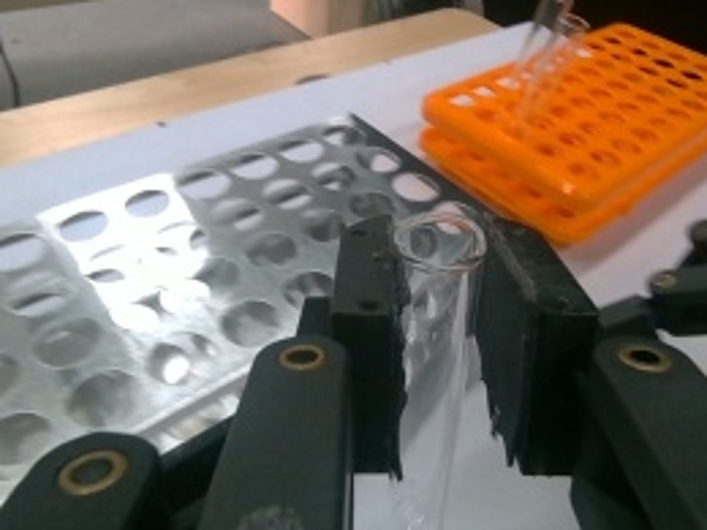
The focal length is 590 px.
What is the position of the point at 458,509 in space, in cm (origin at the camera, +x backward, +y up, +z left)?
(-22.2, -9.2, -4.0)

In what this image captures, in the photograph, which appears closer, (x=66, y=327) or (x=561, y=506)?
(x=66, y=327)

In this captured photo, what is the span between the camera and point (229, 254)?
0.205 meters

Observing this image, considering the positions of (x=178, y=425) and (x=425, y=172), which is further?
(x=425, y=172)

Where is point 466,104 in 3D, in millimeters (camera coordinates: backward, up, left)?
(-362, 99, -70)

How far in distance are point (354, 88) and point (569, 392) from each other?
0.408 metres

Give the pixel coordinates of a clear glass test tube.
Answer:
[441, 289]

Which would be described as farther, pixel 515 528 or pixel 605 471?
pixel 515 528

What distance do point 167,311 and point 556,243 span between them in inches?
9.19

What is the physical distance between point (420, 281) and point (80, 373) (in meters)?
0.113

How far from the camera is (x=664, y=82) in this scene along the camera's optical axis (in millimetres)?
396

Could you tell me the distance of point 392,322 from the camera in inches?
3.20

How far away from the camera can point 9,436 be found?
0.153m

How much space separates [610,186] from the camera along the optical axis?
30.4cm

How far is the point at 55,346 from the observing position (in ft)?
0.566

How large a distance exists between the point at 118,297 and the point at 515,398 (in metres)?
0.142

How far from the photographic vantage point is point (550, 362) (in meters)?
0.079

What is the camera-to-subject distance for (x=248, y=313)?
7.39 inches
